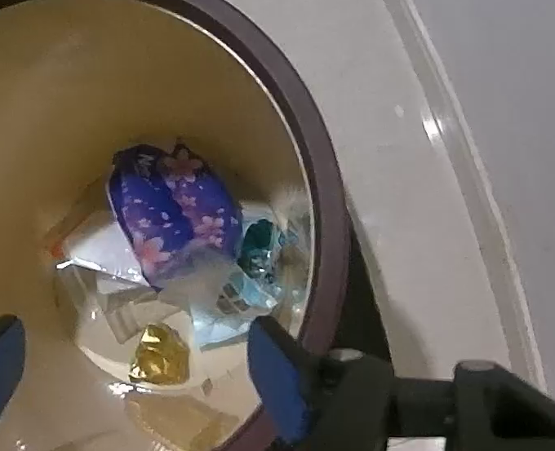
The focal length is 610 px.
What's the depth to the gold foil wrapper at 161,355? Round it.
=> 46 centimeters
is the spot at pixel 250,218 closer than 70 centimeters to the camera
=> Yes
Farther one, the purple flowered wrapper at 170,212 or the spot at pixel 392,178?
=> The spot at pixel 392,178
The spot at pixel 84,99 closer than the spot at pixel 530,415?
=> No
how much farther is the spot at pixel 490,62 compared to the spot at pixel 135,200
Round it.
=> 14 centimeters
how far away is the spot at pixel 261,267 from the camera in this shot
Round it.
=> 43 centimeters
